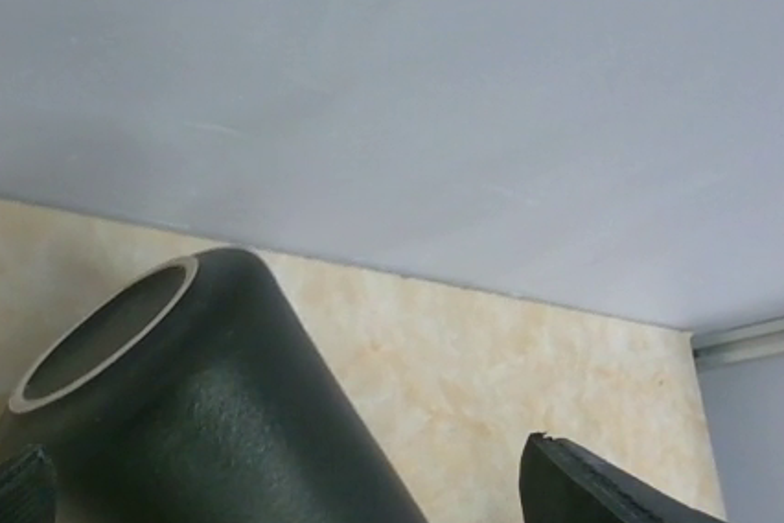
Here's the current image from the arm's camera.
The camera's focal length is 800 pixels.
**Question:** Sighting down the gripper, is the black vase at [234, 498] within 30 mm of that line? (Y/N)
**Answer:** N

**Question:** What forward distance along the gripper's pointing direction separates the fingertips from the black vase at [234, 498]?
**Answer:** 0.023 m in the pointing direction.

